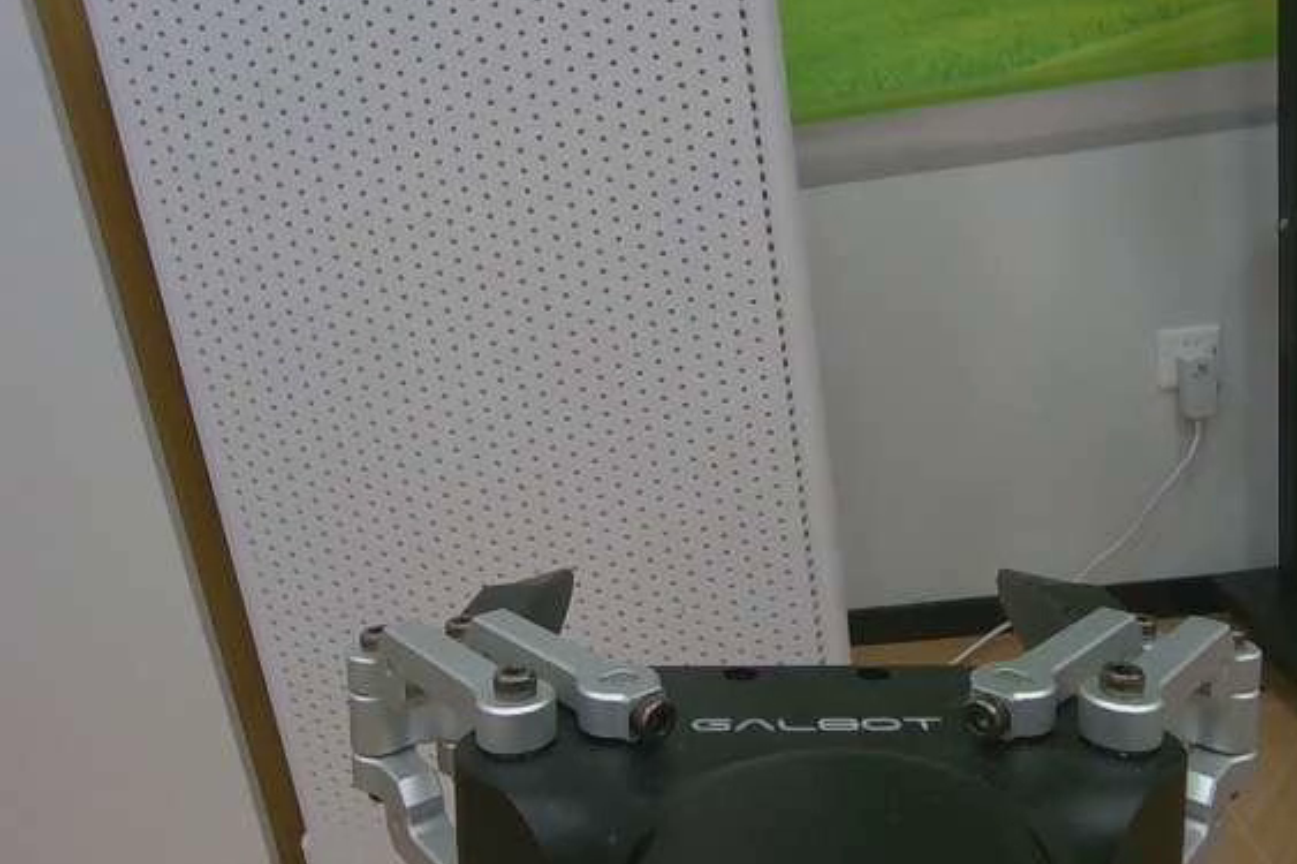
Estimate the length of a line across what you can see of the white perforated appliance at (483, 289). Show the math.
True size: about 54.3 cm
Edge pixels: (185, 370), (794, 205)
Size in pixels = sqrt((794 - 185)^2 + (370 - 205)^2) = 631 px
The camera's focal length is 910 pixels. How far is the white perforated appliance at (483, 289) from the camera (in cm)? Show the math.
Depth = focal length * true size / size in pixels = 910 * 54.3 / 631 = 78.3 cm
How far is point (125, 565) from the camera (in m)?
0.855
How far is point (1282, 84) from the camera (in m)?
1.060
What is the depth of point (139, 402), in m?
0.820
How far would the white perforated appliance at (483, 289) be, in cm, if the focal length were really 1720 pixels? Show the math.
Depth = focal length * true size / size in pixels = 1720 * 54.3 / 631 = 148.0 cm
